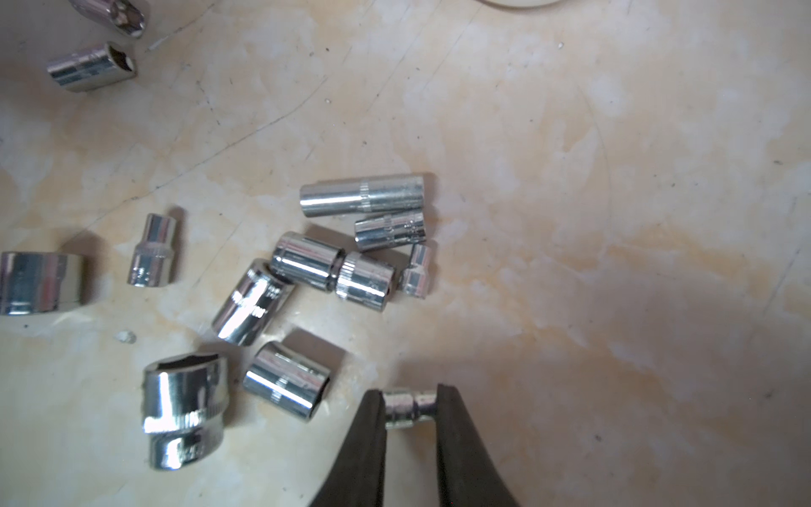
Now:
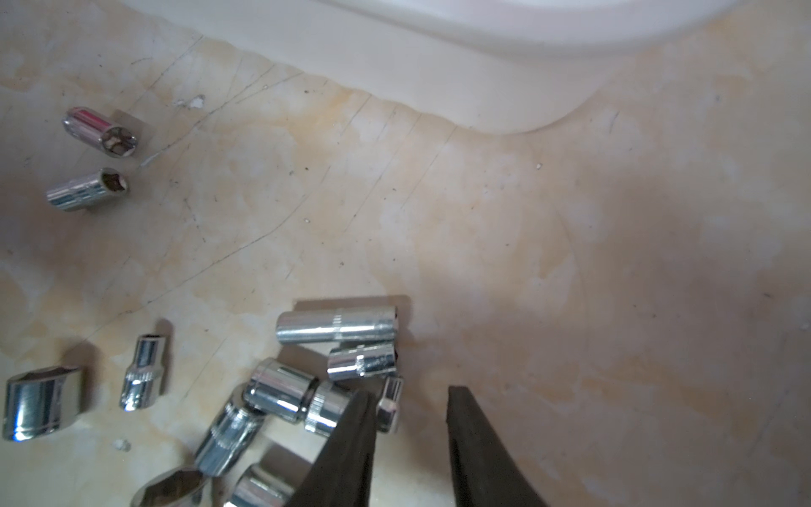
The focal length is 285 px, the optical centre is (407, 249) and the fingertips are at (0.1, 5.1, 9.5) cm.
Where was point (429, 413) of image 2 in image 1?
[455, 287]
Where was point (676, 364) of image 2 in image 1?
[695, 230]
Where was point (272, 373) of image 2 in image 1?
[298, 242]
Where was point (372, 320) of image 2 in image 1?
[400, 186]
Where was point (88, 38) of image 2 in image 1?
out of view
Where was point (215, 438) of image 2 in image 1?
[236, 302]
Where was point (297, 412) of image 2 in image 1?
[327, 278]
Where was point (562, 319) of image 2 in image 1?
[586, 191]
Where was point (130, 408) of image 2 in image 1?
[139, 285]
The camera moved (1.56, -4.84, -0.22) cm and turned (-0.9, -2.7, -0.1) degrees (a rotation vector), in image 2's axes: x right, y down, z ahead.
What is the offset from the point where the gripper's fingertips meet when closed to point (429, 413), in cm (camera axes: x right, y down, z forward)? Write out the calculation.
Same point in image 1: (455, 287)
Lens distortion: small
Corrected for the turn = (455, 287) rotated by (0.9, 2.7, 0.1) degrees = (469, 283)
Disparity in y = 283 − 413 = -130 px
Pixels from centre = 283 − 249 = 34 px
Depth = (focal length × move down − pixels from centre × move ahead) ÷ disparity = (285 × (-4.84) − 34 × (-0.22)) ÷ (-130) = (-1379.4 − (-7.48)) ÷ (-130) = -1371.92 ÷ (-130) = 10.6 cm
Right of the camera ≈ 0.8 cm
Down from the camera ≈ 5.7 cm
Offset = (right, down, depth) − fingertips = (0.8, 5.7, 10.6) − (0.1, 5.1, 9.5) = (0.7, 0.6, 1.1) cm
Between the fingers? maybe
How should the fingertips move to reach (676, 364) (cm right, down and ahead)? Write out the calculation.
Same point in image 1: (695, 230)
Lens distortion: small
Corrected for the turn = (695, 230) rotated by (0.9, 2.7, 0.1) degrees = (724, 225)
Disparity in y = 225 − 364 = -139 px
Pixels from centre = 225 − 249 = -24 px
Depth = (focal length × move down − pixels from centre × move ahead) ÷ disparity = (285 × (-4.84) − (-24) × (-0.22)) ÷ (-139) = (-1379.4 − 5.28) ÷ (-139) = -1384.68 ÷ (-139) = 10.0 cm
Right of the camera ≈ 9.5 cm
Down from the camera ≈ 3.8 cm
Offset = (right, down, depth) − fingertips = (9.5, 3.8, 10.0) − (0.1, 5.1, 9.5) = (9.4, -1.3, 0.5) cm
Between the fingers? no
